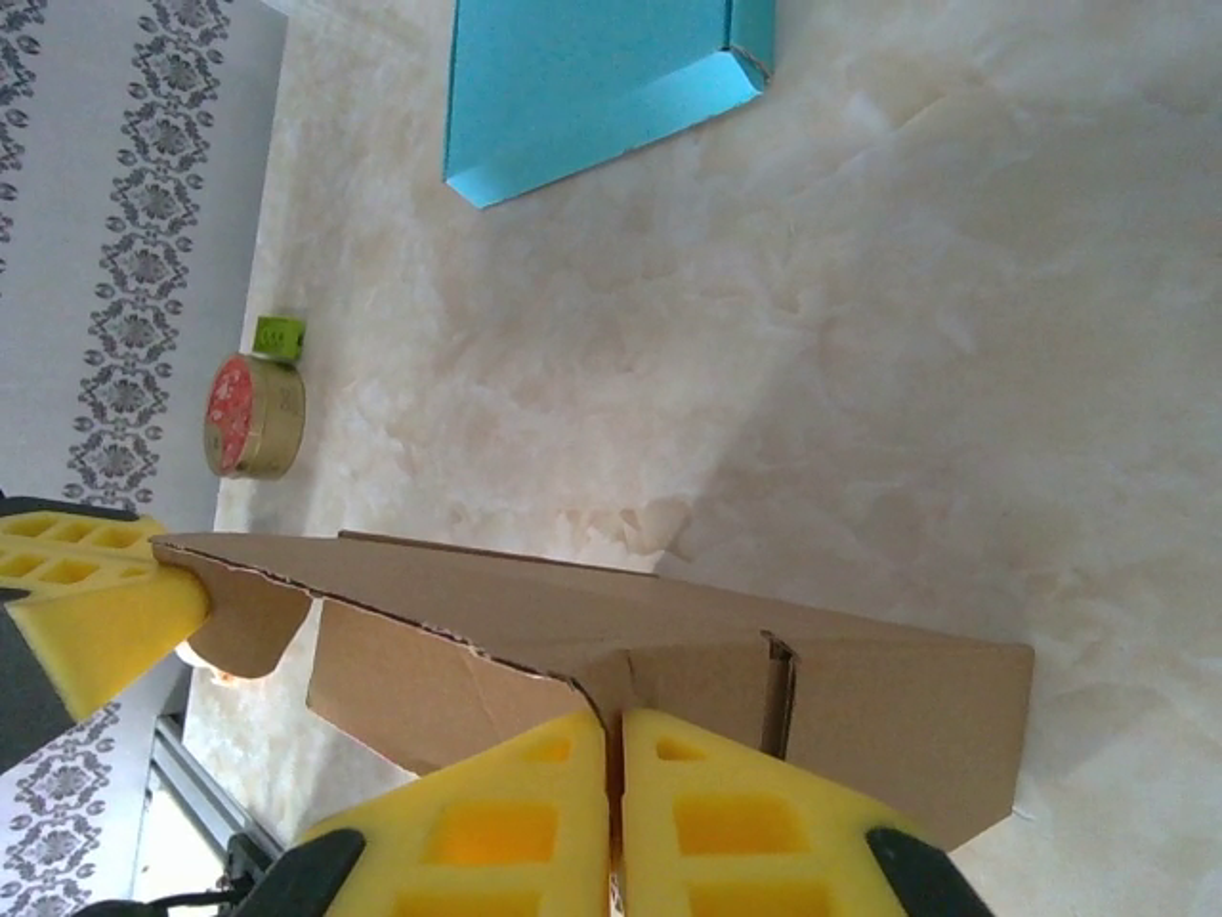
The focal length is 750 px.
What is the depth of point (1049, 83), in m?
0.241
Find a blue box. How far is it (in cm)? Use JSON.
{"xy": [562, 85], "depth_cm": 36.1}
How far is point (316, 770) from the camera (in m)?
0.510
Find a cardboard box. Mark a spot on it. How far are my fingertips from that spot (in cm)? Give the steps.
Where the fingertips would meet: pixel (616, 750), depth: about 9.3 cm
Cardboard box: pixel (430, 686), depth: about 17.8 cm
Ahead = object depth - fingertip depth = 17.8 - 9.3 = 8.5 cm
Right of the fingertips: about -4.4 cm
Down from the fingertips: about 1.7 cm
Straight-line distance = sqrt(ahead^2 + right^2 + down^2) = sqrt(8.5^2 + (-4.4)^2 + 1.7^2) = 9.7 cm
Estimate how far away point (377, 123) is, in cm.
54.8
